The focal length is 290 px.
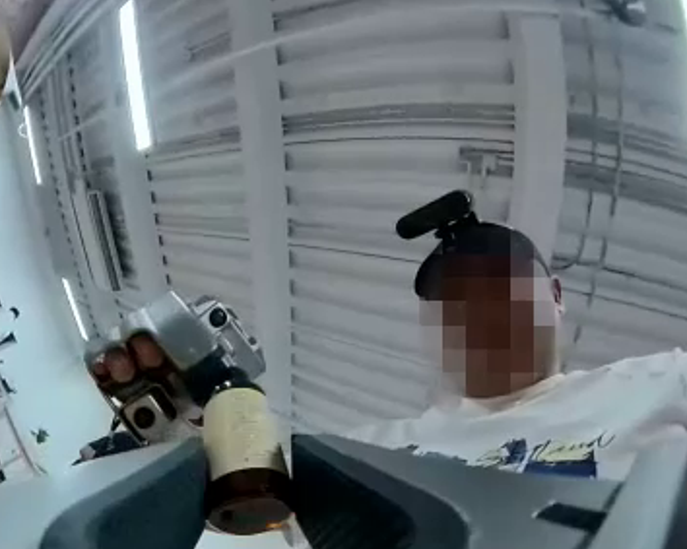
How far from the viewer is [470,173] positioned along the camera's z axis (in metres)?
1.839

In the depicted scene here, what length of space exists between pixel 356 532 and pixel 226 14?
2836 mm

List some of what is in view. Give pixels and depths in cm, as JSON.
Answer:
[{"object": "bottle", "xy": [243, 456], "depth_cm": 9.0}]

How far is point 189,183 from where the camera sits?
2.457 m

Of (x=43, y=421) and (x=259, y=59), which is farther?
(x=43, y=421)

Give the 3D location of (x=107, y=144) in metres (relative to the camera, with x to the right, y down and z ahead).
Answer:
(-2.750, -1.696, 2.645)

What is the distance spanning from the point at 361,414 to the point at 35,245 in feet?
19.226

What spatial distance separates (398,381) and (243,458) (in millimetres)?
2668

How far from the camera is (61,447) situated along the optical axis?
248.1 centimetres

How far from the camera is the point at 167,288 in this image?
3037 mm

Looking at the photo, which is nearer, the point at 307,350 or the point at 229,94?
the point at 229,94

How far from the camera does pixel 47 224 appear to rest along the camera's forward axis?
3341mm

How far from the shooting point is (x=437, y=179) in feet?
6.303

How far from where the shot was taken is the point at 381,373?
2593 millimetres

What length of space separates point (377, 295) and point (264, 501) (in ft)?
7.532

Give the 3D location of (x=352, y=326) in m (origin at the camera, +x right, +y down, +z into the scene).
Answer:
(0.083, 0.442, 2.533)

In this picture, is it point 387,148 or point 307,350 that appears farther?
point 307,350

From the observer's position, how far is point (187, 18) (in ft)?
5.999
